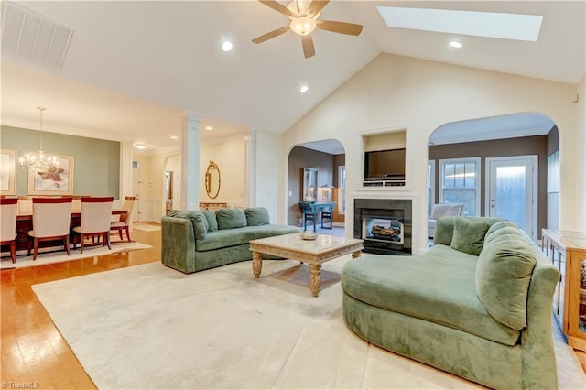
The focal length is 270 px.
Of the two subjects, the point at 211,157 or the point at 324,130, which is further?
the point at 211,157

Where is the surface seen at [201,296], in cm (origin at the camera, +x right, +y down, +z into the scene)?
(-99, 110, 296)

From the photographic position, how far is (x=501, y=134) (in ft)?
22.5

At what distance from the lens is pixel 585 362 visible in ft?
6.16

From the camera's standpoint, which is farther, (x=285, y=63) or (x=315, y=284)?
(x=285, y=63)

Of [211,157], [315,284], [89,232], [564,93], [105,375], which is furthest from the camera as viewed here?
[211,157]

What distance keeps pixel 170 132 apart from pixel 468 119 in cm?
644

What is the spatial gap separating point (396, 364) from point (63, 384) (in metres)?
2.07

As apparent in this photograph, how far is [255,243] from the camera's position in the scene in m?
3.52

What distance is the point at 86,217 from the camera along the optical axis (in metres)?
4.82

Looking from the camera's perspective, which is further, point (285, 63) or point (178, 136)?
point (178, 136)

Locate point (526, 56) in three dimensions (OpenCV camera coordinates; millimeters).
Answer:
(2928, -1736, 3416)

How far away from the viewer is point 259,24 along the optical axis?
13.0 ft

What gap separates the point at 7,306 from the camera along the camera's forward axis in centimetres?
269

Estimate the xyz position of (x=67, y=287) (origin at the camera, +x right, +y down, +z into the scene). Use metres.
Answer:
(-2.66, 1.08, 3.22)

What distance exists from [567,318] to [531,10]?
108 inches

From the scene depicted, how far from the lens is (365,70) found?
18.5ft

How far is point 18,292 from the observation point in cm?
305

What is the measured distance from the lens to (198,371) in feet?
5.70

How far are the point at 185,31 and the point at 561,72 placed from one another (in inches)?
193

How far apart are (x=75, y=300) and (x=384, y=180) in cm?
508

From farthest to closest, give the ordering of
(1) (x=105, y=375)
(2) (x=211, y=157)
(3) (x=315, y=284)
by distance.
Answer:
(2) (x=211, y=157) > (3) (x=315, y=284) > (1) (x=105, y=375)

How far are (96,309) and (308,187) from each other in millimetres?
6612
